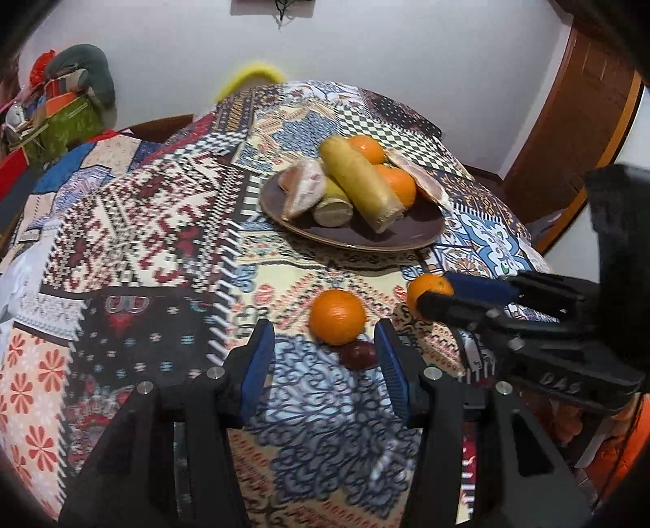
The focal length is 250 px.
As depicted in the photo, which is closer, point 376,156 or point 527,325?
point 527,325

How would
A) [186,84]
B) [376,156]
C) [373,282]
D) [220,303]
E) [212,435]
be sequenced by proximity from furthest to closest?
1. [186,84]
2. [376,156]
3. [373,282]
4. [220,303]
5. [212,435]

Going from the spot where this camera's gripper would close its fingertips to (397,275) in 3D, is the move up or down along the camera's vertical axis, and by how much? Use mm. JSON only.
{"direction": "up", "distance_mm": 23}

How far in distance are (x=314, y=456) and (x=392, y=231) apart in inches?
7.88

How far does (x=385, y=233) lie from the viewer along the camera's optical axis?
0.230 m

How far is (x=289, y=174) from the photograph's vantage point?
0.773ft

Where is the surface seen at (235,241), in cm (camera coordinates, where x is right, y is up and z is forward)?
(-7.4, 1.7, 19.7)

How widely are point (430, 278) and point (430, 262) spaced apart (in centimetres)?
7.7

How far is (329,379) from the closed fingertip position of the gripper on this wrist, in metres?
0.040

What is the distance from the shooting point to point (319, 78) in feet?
3.628

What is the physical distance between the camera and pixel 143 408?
2.00 inches

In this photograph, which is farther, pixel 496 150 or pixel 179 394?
pixel 496 150

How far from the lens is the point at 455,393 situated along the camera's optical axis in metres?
0.063

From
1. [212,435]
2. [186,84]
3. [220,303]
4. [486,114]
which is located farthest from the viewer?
[486,114]

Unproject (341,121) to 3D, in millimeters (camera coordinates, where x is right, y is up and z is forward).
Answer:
(31, 271, 427)

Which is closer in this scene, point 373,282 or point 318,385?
point 318,385

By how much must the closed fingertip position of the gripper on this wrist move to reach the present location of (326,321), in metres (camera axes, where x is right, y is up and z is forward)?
(0.001, 0.000, 0.015)

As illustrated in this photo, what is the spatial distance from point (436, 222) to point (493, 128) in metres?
2.011

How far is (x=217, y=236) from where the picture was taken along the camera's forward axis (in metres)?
0.193

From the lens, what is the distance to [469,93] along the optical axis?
1215 mm

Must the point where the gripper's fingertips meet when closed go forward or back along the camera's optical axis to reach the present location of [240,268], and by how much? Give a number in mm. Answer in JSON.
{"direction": "forward", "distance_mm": 53}

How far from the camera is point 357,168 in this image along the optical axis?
0.207 m

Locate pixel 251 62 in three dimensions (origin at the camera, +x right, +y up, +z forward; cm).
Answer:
(-38.6, 103.9, 95.0)

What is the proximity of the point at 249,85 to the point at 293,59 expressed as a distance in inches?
10.74

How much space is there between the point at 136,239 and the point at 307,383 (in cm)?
18.2

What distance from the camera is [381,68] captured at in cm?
108.8

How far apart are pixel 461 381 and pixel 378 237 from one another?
0.141 metres
